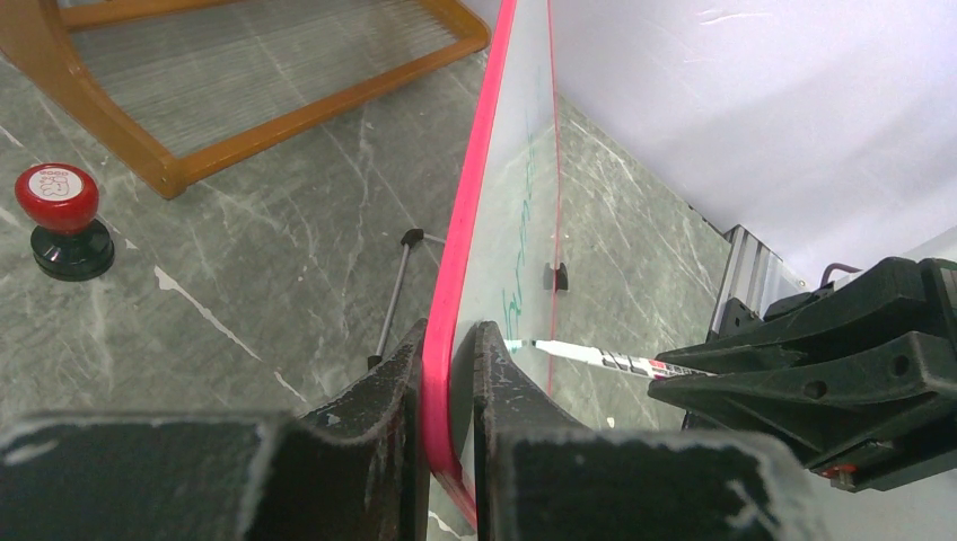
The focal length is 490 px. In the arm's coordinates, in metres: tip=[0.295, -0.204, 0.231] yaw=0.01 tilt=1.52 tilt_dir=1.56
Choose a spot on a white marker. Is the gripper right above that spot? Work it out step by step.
White marker: at (642, 366)
Going straight down, the gripper lands at: (457, 330)
Error right in the image ≈ 0.127 m
Error up in the image ≈ 0.038 m (as if seen from straight overhead; perspective puts the point's pixel below the landing spot)
Image right, in the arm's axes = (cos(yaw), sin(yaw)) = (cos(0.01), sin(0.01)) = (1.000, 0.010)
Image up, in the arm's axes = (-sin(yaw), cos(yaw)) = (-0.010, 1.000)
Move = error right · image right + error up · image up = 0.127 · (1.000, 0.010) + 0.038 · (-0.010, 1.000) = (0.127, 0.039) m
Target = tip + move = (0.295, -0.204) + (0.127, 0.039) = (0.422, -0.165) m
Length of the move = √(0.127² + 0.039²) = 0.133 m
Lined up (within 0.02 m)? 0.133 ≥ 0.02, so no
